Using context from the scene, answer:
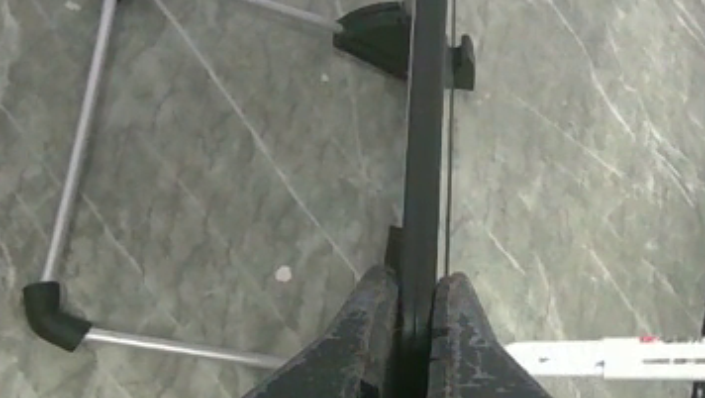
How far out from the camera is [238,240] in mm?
338

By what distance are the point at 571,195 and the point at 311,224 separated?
158 millimetres

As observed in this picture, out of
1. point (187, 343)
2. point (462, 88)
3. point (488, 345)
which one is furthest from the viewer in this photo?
point (462, 88)

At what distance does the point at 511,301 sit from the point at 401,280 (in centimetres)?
27.1

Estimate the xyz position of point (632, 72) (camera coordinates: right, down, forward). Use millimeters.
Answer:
(175, -79, 515)

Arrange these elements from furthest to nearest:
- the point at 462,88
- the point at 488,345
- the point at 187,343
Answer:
the point at 462,88
the point at 187,343
the point at 488,345

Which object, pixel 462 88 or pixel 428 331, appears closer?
pixel 428 331

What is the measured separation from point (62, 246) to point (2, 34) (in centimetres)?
8.2

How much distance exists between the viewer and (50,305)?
290mm

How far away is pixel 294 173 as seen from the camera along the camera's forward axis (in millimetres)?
362

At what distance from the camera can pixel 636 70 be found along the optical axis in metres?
0.518

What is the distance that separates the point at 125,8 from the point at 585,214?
0.809 ft

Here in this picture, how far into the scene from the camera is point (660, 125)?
0.509 meters

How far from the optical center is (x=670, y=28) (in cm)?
55.7

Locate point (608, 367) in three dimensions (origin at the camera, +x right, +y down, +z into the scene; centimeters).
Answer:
(5.9, 3.8, 19.0)

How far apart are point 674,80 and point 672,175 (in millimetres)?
76

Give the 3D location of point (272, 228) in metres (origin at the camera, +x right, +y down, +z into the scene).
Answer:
(-0.031, 0.012, 0.348)

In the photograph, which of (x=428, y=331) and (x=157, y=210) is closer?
(x=428, y=331)

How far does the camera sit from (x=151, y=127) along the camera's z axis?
1.109 ft

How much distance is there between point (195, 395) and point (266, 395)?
224 mm

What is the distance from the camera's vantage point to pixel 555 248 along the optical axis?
423 millimetres

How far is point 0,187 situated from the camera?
0.994 feet
